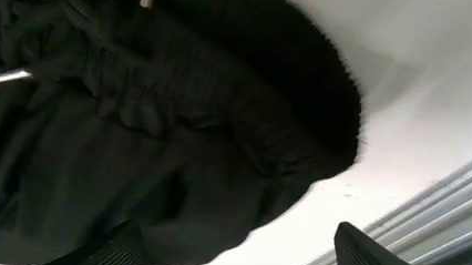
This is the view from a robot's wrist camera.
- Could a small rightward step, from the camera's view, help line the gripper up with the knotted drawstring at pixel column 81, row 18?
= no
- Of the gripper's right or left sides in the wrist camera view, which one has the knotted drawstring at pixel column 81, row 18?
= left
